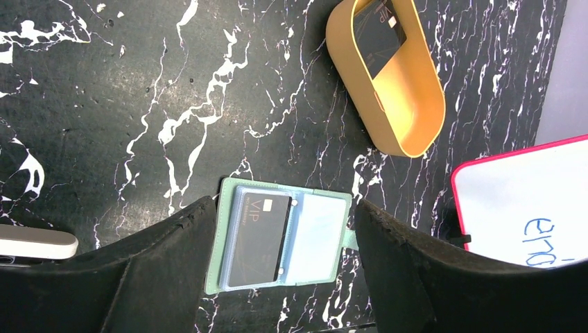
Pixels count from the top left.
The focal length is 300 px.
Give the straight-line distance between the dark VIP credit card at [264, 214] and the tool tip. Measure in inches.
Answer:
5.1 inches
